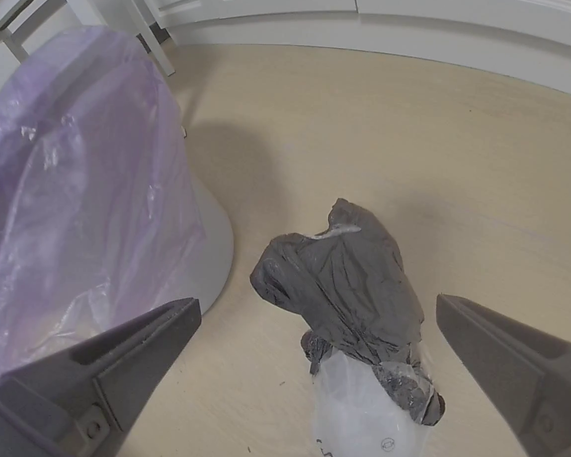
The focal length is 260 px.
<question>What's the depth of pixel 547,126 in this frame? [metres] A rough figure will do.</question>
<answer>0.21 metres</answer>
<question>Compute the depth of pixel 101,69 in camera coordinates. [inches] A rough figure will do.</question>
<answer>4 inches</answer>
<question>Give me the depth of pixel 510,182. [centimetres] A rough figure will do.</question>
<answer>21 centimetres</answer>
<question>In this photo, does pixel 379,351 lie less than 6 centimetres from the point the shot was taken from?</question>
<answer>Nope</answer>
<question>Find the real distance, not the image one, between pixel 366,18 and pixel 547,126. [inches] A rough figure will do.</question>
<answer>13 inches</answer>
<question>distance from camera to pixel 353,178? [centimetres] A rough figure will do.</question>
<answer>29 centimetres</answer>
